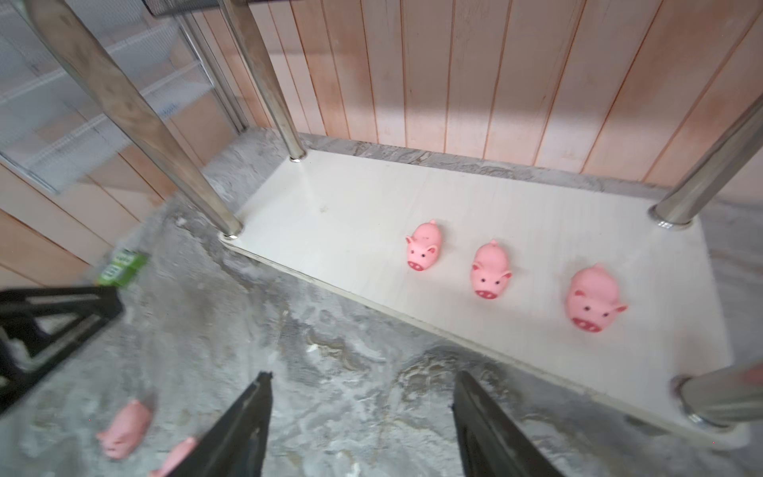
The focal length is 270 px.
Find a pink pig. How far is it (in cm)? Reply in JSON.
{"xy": [491, 274], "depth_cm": 23.4}
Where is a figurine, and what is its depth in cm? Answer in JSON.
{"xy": [171, 461], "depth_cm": 25.8}
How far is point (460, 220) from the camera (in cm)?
30.7
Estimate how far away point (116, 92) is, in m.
0.230
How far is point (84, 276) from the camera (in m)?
0.509
